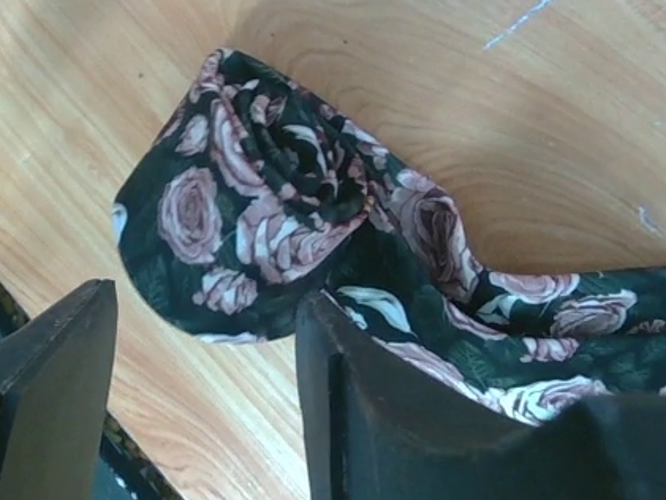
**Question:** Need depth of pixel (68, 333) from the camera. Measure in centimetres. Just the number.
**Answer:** 10.6

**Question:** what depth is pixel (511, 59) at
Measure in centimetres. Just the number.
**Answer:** 17.0

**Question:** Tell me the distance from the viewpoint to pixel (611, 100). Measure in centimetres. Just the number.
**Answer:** 16.6

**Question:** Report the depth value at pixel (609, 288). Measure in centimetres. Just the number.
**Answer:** 16.8

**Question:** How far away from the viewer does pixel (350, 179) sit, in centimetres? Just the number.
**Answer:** 18.0

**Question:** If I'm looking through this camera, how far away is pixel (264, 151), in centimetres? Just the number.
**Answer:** 16.5

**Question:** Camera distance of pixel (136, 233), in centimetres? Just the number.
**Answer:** 16.4

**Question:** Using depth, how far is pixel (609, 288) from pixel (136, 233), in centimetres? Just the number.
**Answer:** 11.2

